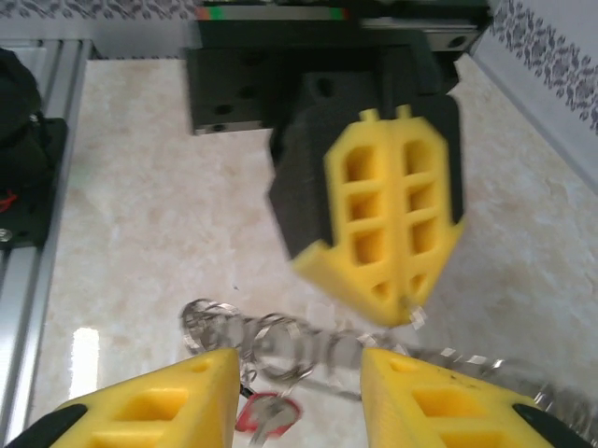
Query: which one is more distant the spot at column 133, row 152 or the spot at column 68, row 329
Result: the spot at column 133, row 152
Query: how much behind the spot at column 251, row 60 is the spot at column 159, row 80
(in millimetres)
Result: 470 mm
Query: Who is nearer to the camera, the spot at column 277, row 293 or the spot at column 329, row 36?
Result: the spot at column 329, row 36
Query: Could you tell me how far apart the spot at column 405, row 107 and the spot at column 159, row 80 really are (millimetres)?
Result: 560 mm
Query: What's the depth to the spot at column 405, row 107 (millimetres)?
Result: 105 mm
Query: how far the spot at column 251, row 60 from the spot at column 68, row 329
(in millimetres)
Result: 336 mm
